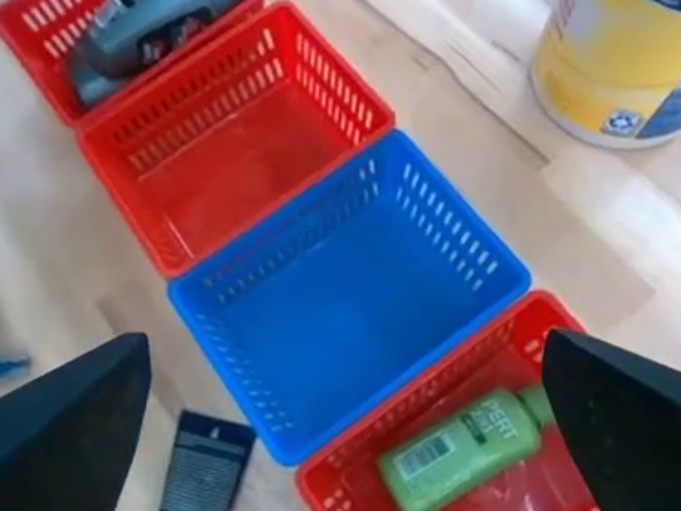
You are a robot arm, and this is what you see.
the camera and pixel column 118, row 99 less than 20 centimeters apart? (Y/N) N
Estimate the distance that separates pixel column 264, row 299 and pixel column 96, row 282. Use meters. The distance is about 0.109 meters.
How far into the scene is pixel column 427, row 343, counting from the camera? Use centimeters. Close to 34.4 centimeters.
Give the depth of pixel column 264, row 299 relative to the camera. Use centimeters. I'd say 35.5 centimeters.
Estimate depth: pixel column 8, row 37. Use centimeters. 35.9 centimeters or so.
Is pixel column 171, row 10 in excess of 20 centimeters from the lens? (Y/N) Y
